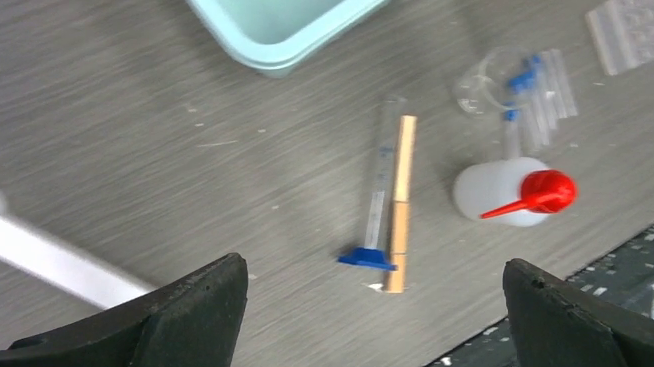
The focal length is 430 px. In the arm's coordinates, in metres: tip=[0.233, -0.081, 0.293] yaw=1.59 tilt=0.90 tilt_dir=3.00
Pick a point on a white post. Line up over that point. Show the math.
White post: pixel (47, 260)
Going straight down, the gripper lands at: (319, 230)
Gap right in the image ≈ -0.225 m
Gap up in the image ≈ -0.024 m
Image right, in the arm's axes = (cos(yaw), sin(yaw)) = (cos(1.59), sin(1.59)) = (-0.019, 1.000)
Image up, in the arm's axes = (-sin(yaw), cos(yaw)) = (-1.000, -0.019)
Move = gap right × image right + gap up × image up = -0.225 × (-0.019, 1.000) + (-0.024) × (-1.000, -0.019) = (0.028, -0.225) m
Target = tip + move = (0.233, -0.081) + (0.028, -0.225) = (0.261, -0.306) m
Length of the move = √(0.028² + (-0.225)²) = 0.227 m
Lined up already (within 0.02 m)? 0.227 ≥ 0.02, so no
